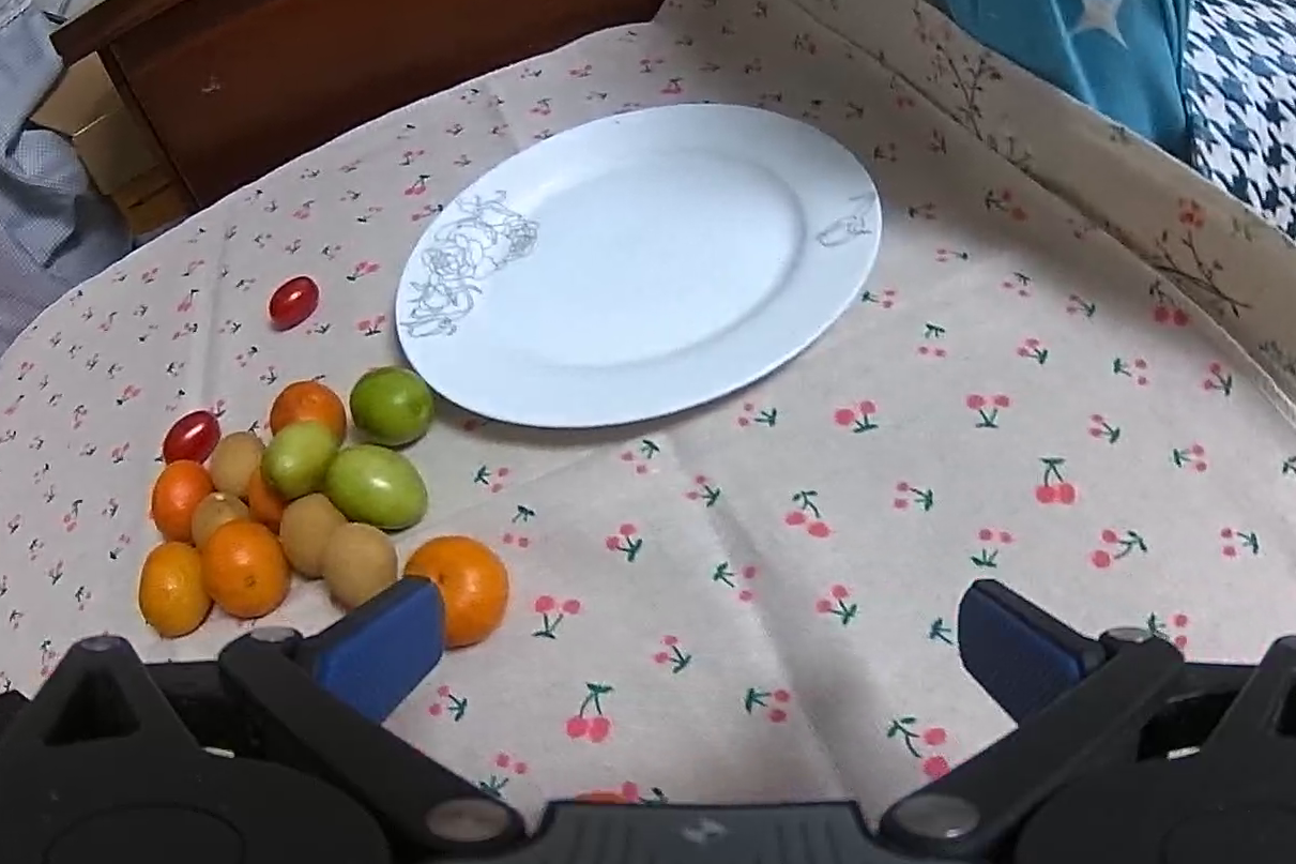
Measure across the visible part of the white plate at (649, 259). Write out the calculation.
True span ≈ 20.3 cm
Edge pixels: (403, 344), (874, 187)
Apparent span = √((874 - 403)² + (344 - 187)²) = 496 px
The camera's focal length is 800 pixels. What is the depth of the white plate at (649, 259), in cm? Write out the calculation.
Depth = focal length × true span / apparent span = 800 × 20.3 / 496 = 32.7 cm
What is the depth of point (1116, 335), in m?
0.260
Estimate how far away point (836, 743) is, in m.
0.190
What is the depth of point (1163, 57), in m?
0.239
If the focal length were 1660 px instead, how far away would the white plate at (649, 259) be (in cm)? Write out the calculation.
Depth = focal length × true span / apparent span = 1660 × 20.3 / 496 = 67.9 cm
